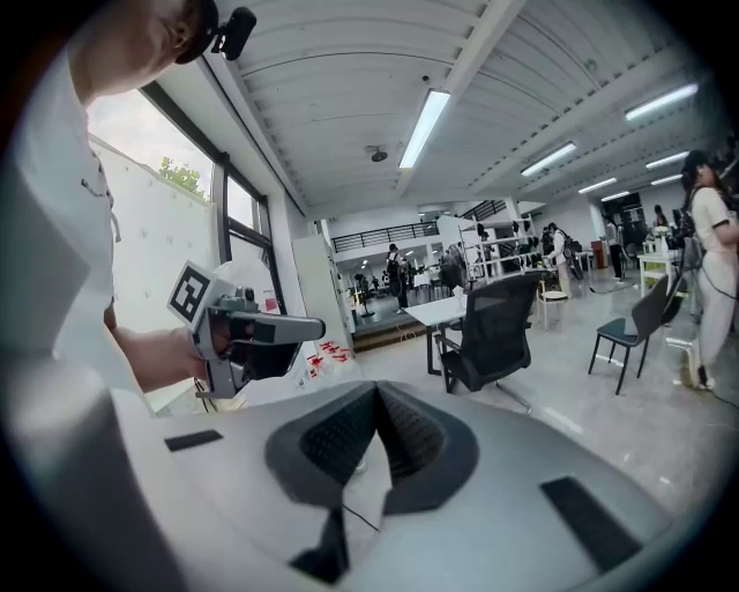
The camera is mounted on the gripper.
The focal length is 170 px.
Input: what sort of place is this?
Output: it's a big bright indoor workspace with a shiny pale floor and people working around it.
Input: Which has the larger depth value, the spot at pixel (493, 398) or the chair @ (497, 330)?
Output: the spot at pixel (493, 398)
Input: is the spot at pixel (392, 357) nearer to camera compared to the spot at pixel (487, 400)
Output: no
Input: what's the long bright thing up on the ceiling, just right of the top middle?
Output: it's a long white ceiling light.
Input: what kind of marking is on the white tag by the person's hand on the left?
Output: a black and white square marker
